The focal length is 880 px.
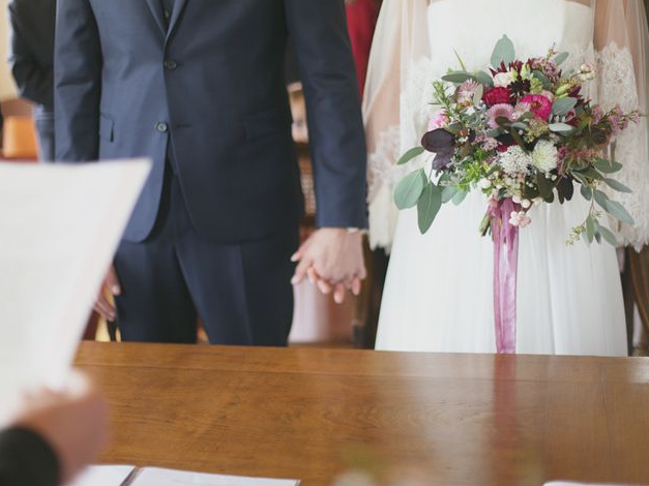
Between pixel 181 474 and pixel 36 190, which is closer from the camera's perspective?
pixel 36 190

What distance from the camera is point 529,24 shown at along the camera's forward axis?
2266 mm

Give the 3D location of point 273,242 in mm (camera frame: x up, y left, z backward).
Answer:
(1, 114, -1968)

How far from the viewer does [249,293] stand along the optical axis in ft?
6.30

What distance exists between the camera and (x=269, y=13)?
1.84 meters

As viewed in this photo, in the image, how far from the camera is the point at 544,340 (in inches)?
90.2

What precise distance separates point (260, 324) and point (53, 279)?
1.44 m

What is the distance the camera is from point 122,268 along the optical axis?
1962 millimetres

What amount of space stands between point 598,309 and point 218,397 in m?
1.43

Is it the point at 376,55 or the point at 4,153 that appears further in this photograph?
the point at 4,153

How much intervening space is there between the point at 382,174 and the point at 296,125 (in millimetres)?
2459

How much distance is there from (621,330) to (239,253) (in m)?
1.16

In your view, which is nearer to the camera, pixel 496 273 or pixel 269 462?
pixel 269 462

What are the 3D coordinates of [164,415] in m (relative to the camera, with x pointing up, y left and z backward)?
(-0.24, 0.22, -1.21)

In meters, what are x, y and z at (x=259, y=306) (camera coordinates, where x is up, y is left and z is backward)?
(-0.14, 0.14, -1.94)

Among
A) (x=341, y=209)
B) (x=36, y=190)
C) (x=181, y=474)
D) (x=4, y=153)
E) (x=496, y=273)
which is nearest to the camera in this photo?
(x=36, y=190)

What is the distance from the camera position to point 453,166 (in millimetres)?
1926

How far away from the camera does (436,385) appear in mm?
1292

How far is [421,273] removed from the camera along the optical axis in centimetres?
244

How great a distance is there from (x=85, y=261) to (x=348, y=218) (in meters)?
1.31

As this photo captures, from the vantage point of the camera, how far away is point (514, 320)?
6.92 feet

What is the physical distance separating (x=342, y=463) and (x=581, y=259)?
4.90 ft

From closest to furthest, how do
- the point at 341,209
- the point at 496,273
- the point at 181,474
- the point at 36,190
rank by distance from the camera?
the point at 36,190
the point at 181,474
the point at 341,209
the point at 496,273
